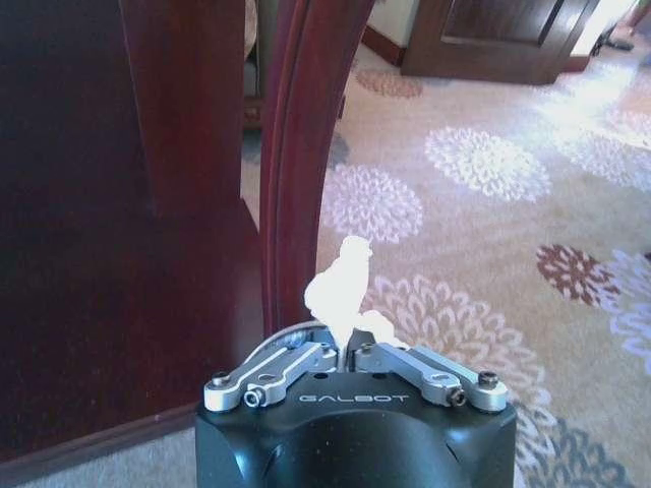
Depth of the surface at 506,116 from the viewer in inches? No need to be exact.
64 in

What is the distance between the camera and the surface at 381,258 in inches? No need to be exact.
36 in

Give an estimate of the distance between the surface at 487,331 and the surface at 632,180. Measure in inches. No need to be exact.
42 in

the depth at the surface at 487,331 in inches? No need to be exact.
32 in

